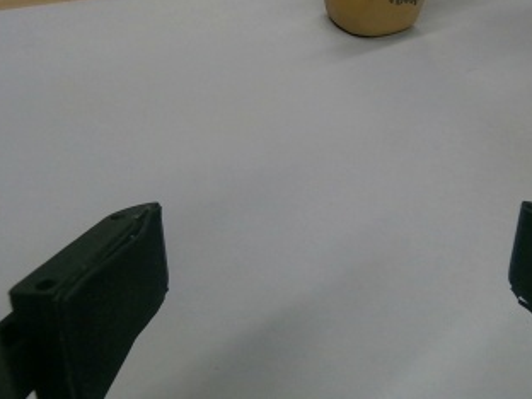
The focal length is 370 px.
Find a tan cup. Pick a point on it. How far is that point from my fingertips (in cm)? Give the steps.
Where the fingertips would meet: at (330, 219), depth: about 11.4 cm
Tan cup: at (372, 12), depth: about 29.4 cm
Ahead = object depth - fingertip depth = 29.4 - 11.4 = 18.0 cm
Right of the fingertips: about 4.9 cm
Down from the fingertips: about -15.2 cm
Total distance = sqrt(ahead^2 + right^2 + down^2) = sqrt(18.0^2 + 4.9^2 + (-15.2)^2) = 24.1 cm
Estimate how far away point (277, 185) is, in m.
0.192
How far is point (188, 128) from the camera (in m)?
0.215
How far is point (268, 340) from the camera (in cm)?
13.8
